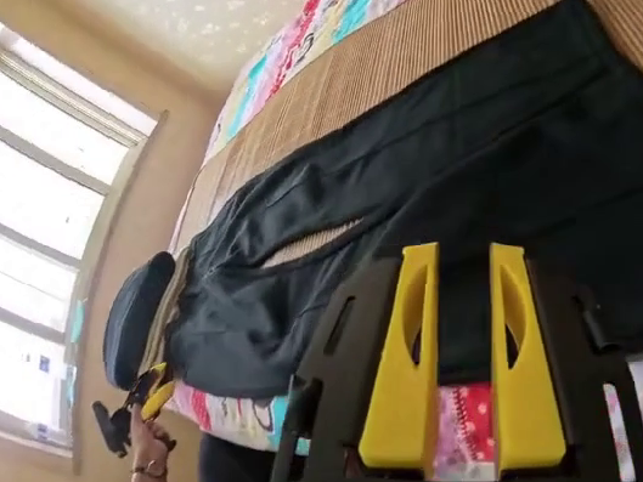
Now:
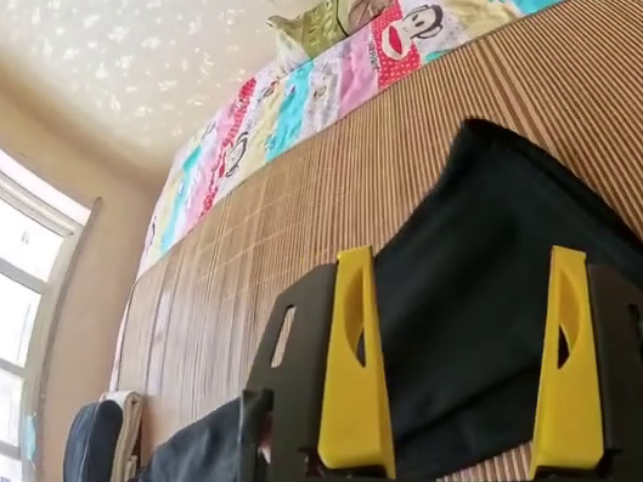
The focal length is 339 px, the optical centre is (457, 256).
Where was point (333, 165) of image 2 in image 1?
[392, 35]
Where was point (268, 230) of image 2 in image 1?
[331, 88]
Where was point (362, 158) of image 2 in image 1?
[418, 24]
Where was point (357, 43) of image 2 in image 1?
out of view
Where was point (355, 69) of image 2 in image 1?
out of view
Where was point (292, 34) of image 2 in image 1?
out of view
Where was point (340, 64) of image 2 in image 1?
out of view
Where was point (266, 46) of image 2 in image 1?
out of view
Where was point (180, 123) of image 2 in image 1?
[246, 40]
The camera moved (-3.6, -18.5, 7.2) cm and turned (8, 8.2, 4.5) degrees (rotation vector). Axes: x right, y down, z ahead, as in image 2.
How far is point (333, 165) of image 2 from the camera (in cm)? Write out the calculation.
Match in image 1: (392, 35)
Lens distortion: too large to triangulate
Depth ≈ 52.9 cm
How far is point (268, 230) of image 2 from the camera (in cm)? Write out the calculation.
Match in image 1: (331, 88)
Lens distortion: too large to triangulate
Depth ≈ 53.7 cm
